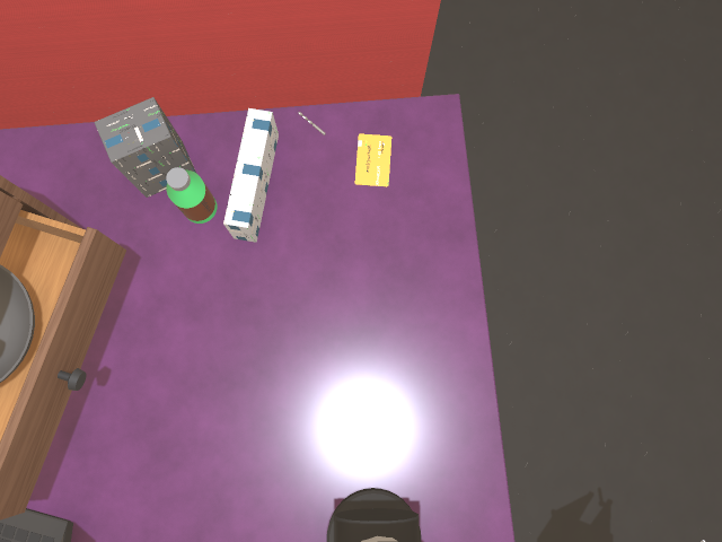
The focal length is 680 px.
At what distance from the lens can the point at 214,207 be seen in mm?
1055

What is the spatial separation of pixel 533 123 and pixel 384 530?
133.0 cm

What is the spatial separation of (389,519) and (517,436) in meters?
0.955

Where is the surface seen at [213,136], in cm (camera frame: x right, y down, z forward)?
(-23.8, -21.8, 109.4)

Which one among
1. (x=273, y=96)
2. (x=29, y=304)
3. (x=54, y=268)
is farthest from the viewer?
(x=273, y=96)

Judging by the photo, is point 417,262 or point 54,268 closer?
point 54,268

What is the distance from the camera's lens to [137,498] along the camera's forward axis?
0.984m

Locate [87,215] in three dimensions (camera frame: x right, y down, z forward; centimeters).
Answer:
(-43.1, -8.8, 106.6)

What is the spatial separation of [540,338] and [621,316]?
0.214 meters

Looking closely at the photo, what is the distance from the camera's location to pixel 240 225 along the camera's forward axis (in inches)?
38.30

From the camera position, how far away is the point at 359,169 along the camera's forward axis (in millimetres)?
1084

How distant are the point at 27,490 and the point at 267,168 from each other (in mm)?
549

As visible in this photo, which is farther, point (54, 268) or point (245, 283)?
point (245, 283)

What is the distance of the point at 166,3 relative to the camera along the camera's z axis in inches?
47.45

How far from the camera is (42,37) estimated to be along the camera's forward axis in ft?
4.182

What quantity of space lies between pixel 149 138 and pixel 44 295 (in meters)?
0.251

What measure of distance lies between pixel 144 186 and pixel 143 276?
13.7 cm

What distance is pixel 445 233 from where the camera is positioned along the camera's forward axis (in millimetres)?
1066

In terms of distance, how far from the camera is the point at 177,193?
95.0 centimetres

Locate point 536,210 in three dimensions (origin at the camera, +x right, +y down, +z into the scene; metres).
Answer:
(0.459, -0.158, 1.773)

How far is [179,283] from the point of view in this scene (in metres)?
1.046

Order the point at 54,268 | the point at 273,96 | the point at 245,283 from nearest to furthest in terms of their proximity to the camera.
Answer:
the point at 54,268, the point at 245,283, the point at 273,96

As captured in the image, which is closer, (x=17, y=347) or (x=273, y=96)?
(x=17, y=347)
